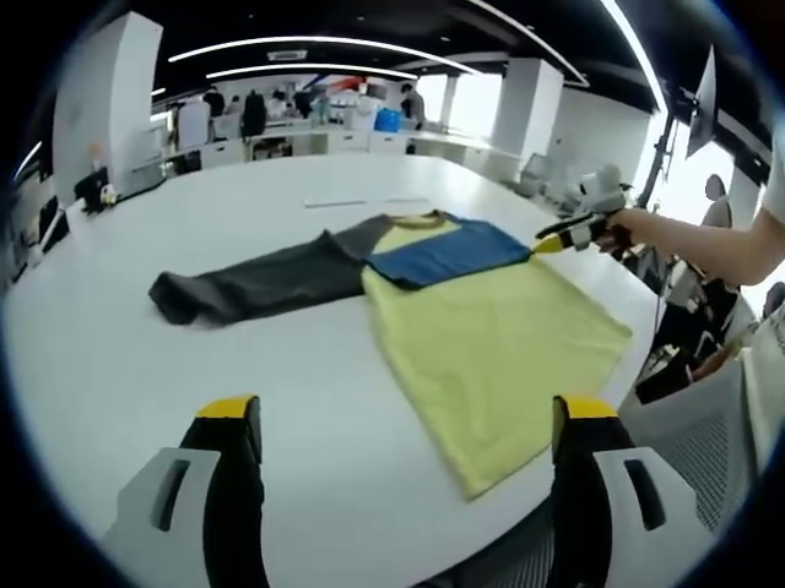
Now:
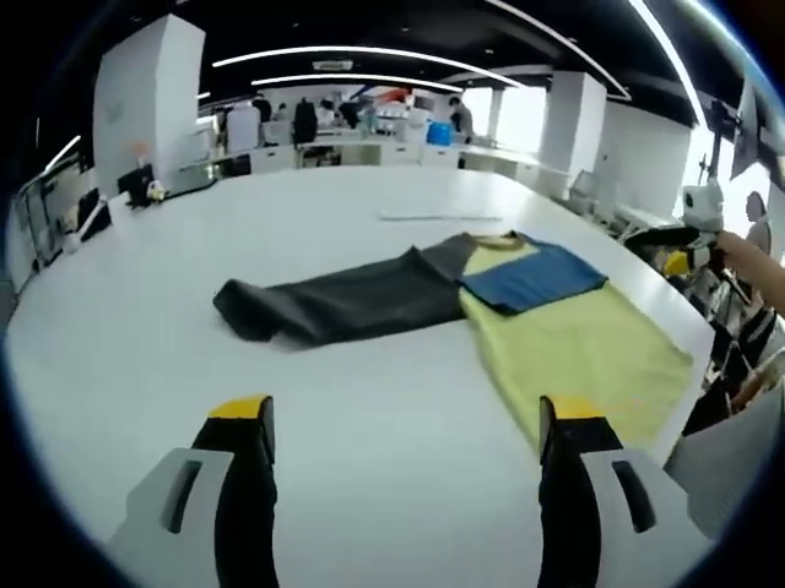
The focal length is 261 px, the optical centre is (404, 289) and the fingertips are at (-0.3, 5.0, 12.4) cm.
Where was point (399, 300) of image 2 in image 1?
[305, 280]
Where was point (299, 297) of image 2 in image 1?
[220, 282]
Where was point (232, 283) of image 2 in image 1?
[164, 275]
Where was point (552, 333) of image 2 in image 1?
[460, 307]
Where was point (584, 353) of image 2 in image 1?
[497, 327]
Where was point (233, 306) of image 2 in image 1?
[165, 296]
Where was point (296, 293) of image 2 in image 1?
[218, 279]
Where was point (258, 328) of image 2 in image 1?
[184, 313]
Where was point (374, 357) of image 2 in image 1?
[277, 333]
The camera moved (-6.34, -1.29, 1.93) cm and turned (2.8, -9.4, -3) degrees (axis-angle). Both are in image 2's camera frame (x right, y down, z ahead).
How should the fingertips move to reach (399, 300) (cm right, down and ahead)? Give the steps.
Match in image 1: (305, 280)
Lens distortion: too large to triangulate
Depth ≈ 29.0 cm
Right of the camera = (x − centre x) × depth ÷ focal length = (399 − 404) × 29.0 ÷ 261 = -0.6 cm
Down from the camera = (y − centre y) × depth ÷ focal length = (300 − 289) × 29.0 ÷ 261 = 1.2 cm
Offset = (right, down, depth) − fingertips = (-0.6, 1.2, 29.0) − (-0.3, 5.0, 12.4) = (-0.3, -3.8, 16.6) cm
Between the fingers? no
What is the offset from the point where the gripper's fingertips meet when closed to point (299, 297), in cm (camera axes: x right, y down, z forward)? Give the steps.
Match in image 1: (220, 282)
Lens distortion: too large to triangulate
Depth ≈ 27.1 cm
Right of the camera ≈ -11.5 cm
Down from the camera ≈ 0.8 cm
Offset = (right, down, depth) − fingertips = (-11.5, 0.8, 27.1) − (-0.3, 5.0, 12.4) = (-11.2, -4.2, 14.7) cm
Between the fingers? no
